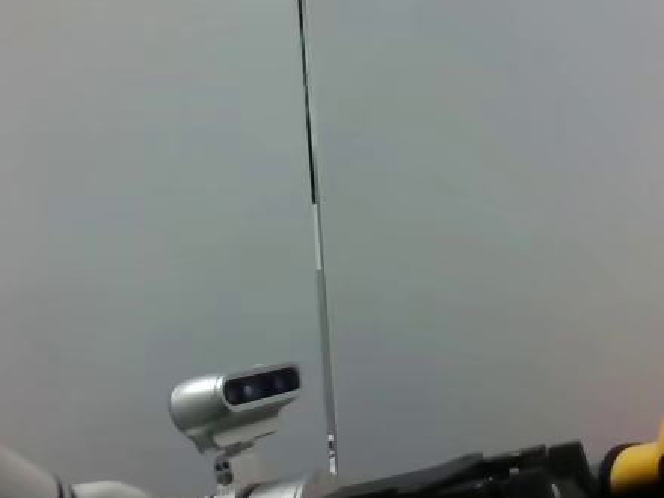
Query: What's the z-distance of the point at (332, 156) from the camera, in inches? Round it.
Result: It's 31 in away.
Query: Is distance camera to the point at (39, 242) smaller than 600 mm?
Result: No
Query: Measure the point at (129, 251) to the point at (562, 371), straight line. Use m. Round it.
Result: roughly 0.40 m
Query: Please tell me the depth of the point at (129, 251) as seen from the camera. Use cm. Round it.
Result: It's roughly 77 cm from the lens.
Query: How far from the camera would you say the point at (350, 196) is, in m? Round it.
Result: Its depth is about 0.80 m.
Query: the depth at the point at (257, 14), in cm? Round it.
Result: Depth: 80 cm.
